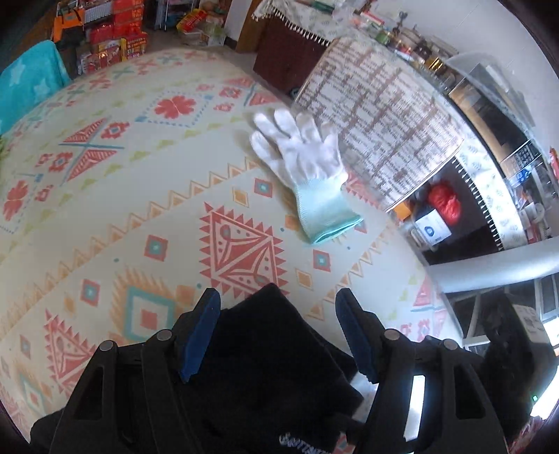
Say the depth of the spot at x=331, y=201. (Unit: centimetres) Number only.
22.4
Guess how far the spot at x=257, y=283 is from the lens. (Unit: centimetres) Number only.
17.1
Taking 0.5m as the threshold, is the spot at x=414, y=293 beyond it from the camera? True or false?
false
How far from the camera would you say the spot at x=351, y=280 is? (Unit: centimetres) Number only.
20.2
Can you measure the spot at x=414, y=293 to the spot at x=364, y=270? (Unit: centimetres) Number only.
9.1
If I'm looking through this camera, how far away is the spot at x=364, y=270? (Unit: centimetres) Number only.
21.3
